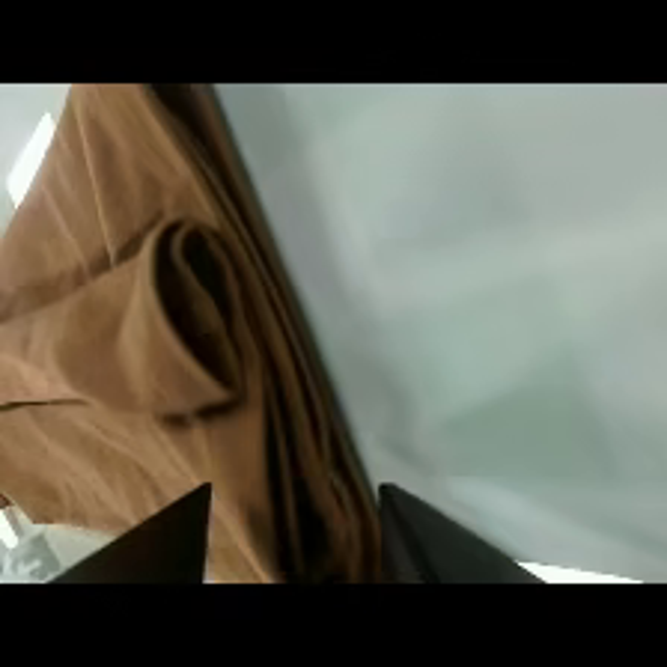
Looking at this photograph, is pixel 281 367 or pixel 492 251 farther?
pixel 281 367

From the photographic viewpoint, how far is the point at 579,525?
15.2 cm

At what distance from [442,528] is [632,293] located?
0.226 ft

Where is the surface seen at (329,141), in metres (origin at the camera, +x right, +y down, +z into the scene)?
(0.009, -0.054, 0.161)

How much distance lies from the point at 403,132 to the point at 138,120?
0.286 ft

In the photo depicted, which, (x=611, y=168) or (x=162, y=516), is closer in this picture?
(x=611, y=168)

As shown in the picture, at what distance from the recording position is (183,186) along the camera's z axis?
7.68 inches

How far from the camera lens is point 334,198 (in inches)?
6.57

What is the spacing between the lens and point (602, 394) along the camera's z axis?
131 millimetres

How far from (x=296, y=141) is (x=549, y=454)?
0.095 meters

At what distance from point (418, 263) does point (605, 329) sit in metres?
0.044

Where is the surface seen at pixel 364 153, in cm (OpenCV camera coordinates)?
(1.7, -4.9, 15.4)

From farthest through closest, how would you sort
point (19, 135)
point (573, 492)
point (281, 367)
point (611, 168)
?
point (19, 135)
point (281, 367)
point (573, 492)
point (611, 168)

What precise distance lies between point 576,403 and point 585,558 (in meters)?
0.041

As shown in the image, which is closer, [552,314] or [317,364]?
[552,314]

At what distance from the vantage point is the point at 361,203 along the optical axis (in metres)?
0.161

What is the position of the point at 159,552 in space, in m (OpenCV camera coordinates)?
(-0.027, 0.038, 0.143)

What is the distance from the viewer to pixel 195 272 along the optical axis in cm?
20.0

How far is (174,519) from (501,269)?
0.093 m

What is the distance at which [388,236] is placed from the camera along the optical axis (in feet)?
0.518

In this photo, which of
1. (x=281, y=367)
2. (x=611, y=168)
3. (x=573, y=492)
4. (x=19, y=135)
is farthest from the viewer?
(x=19, y=135)

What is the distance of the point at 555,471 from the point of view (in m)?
0.151

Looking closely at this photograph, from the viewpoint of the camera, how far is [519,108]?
122 mm
